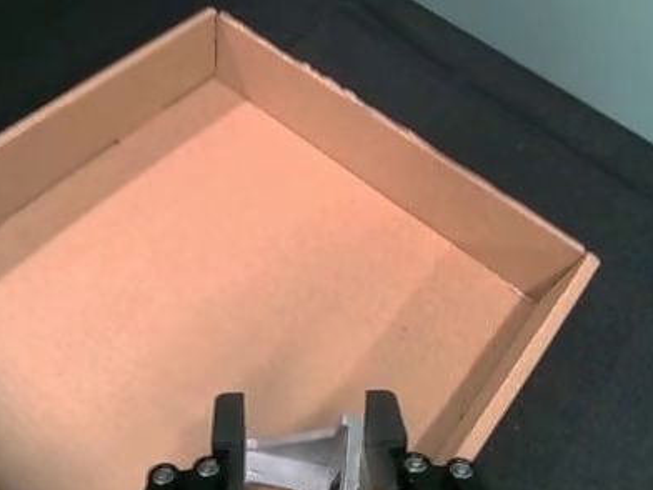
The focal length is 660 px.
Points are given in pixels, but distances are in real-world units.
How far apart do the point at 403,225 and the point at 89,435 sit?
156 mm

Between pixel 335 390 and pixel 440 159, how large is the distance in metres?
0.10

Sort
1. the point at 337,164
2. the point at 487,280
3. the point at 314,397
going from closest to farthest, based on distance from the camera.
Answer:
1. the point at 314,397
2. the point at 487,280
3. the point at 337,164

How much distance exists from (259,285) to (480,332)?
9.1cm

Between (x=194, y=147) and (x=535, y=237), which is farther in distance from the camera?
(x=194, y=147)

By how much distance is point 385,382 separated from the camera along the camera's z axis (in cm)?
25.6

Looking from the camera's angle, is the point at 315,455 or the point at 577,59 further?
the point at 577,59

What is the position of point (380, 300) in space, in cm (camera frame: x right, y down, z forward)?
(2.2, 2.2, 27.5)

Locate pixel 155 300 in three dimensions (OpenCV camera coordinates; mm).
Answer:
(-67, 22, 256)

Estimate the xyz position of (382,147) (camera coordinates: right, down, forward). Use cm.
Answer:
(2.4, -4.3, 28.8)

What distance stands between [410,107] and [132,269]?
16.8 centimetres

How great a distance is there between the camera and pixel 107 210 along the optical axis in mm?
274

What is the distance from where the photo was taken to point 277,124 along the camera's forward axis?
1.043 ft

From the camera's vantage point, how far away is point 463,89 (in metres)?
0.36

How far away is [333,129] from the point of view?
29.9 cm

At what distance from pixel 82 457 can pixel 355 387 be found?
10.0 centimetres

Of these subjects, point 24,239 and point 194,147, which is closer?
point 24,239

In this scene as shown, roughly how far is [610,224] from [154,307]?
21.5 cm

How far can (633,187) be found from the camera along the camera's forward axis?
33.8 cm

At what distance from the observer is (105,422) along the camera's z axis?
0.749 ft

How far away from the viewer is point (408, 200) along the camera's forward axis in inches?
11.73

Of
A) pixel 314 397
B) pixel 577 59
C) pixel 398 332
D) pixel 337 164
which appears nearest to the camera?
pixel 314 397

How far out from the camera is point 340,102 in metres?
0.29
